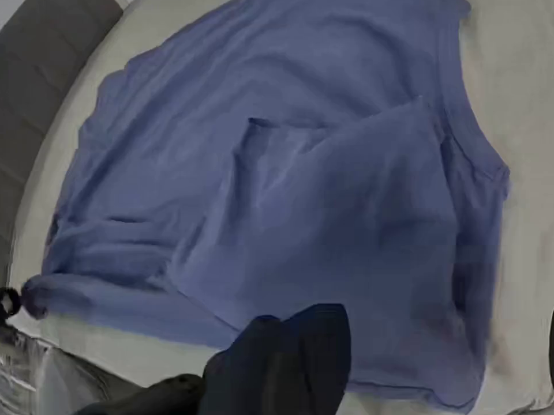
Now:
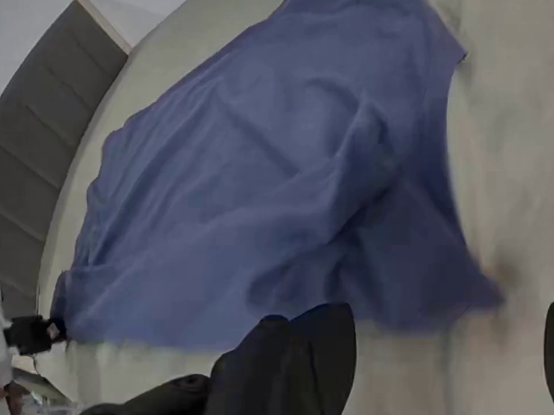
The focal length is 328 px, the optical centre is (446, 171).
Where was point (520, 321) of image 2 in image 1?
[510, 218]
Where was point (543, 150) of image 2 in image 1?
[532, 91]
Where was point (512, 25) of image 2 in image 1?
out of view
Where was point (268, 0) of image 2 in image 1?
out of view
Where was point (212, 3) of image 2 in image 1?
out of view
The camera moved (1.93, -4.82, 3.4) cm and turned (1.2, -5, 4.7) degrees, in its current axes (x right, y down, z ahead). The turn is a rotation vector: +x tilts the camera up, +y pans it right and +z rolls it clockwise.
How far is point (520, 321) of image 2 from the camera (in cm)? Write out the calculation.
Same point in image 1: (510, 218)
Lens distortion: too large to triangulate
Depth by eye ~ 15.2 cm
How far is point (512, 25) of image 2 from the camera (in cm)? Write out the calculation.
Same point in image 1: out of view, so can't triangulate
Depth by eye ~ 25.8 cm
